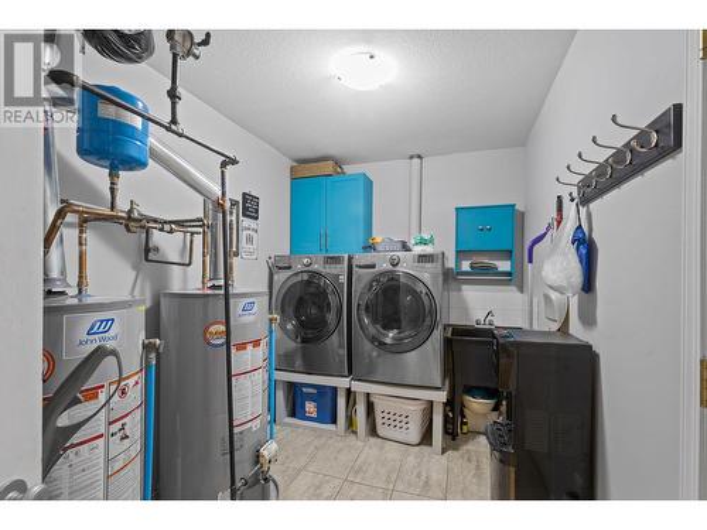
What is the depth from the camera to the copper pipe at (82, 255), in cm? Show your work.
Edge pixels: (82, 215), (82, 295)
True size across the line of sight ≈ 30.9 cm
Size in the image = 295 − 215 = 80 px
Focal length ≈ 310 px
Distance = focal length × true size ÷ size in the image = 310 × 30.9 ÷ 80 = 119.7 cm
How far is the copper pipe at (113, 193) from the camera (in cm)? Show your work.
Edge pixels: (114, 170), (114, 211)
True size across the line of sight ≈ 16.7 cm
Size in the image = 211 − 170 = 41 px
Distance = focal length × true size ÷ size in the image = 310 × 16.7 ÷ 41 = 126.3 cm
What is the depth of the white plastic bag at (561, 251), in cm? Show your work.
Edge pixels: (570, 203), (577, 294)
True size across the line of sight ≈ 40.1 cm
Size in the image = √((577 − 570)² + (294 − 203)²) = 91 px
Distance = focal length × true size ÷ size in the image = 310 × 40.1 ÷ 91 = 136.6 cm
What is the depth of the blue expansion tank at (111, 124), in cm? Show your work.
Edge pixels: (113, 85), (113, 170)
True size across the line of sight ≈ 29.3 cm
Size in the image = 170 − 85 = 85 px
Distance = focal length × true size ÷ size in the image = 310 × 29.3 ÷ 85 = 106.9 cm
